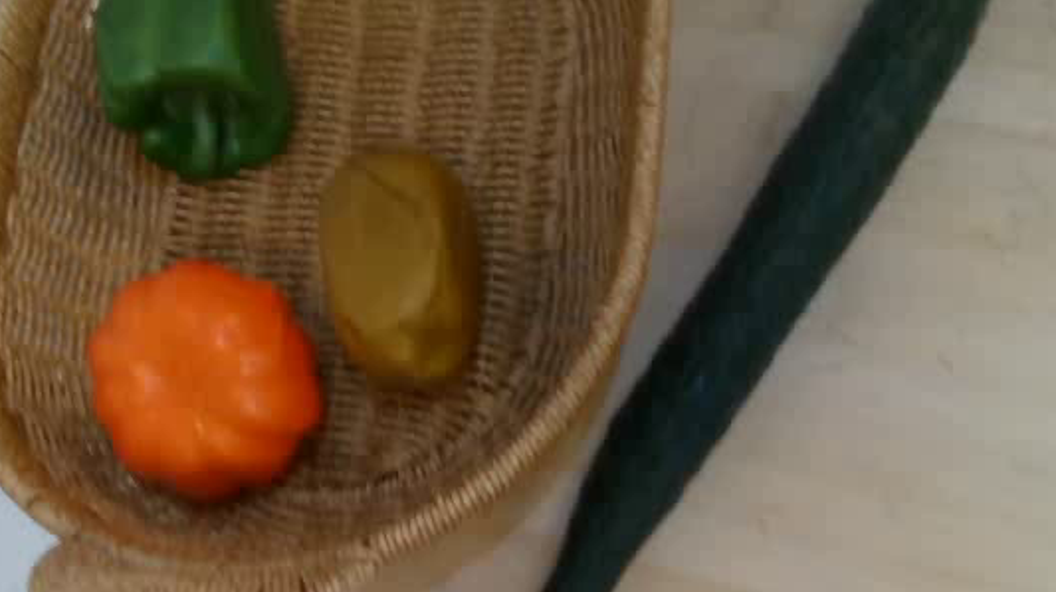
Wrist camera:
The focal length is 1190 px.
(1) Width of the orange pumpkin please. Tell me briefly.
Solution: The width of the orange pumpkin is 76 millimetres.
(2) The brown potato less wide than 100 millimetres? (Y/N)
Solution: Y
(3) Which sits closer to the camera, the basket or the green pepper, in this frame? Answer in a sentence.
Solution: Looking at the basket and the green pepper, what sits nearer the lens is the basket.
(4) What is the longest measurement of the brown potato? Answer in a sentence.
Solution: In real life, the brown potato is about 84 millimetres long.
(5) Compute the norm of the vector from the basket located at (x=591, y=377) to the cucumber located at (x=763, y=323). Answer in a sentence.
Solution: The distance separating the basket and the cucumber is roughly 80 millimetres.
